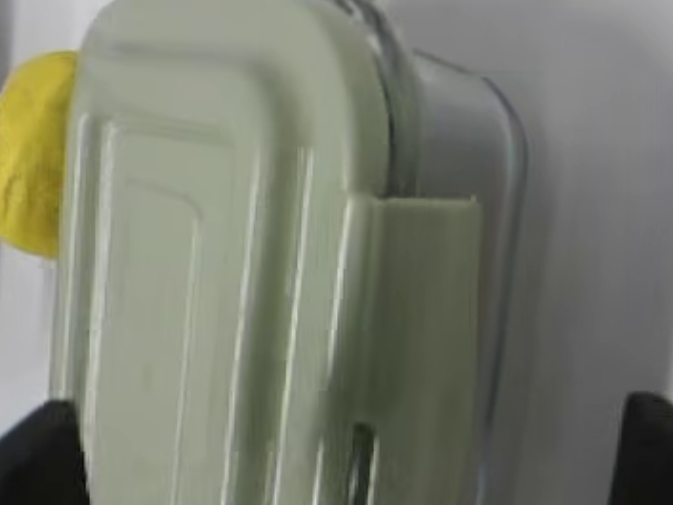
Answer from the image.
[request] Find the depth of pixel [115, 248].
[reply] 180 mm or so.
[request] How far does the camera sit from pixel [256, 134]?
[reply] Roughly 140 mm.
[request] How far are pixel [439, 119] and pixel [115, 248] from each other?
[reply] Around 71 mm, point to point.
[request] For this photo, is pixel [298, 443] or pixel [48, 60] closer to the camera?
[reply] Pixel [298, 443] is the nearer one.
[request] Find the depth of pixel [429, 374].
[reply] Depth: 142 mm.
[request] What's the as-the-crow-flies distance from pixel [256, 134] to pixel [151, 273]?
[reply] Around 41 mm, point to point.
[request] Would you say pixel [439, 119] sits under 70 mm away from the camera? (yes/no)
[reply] No.
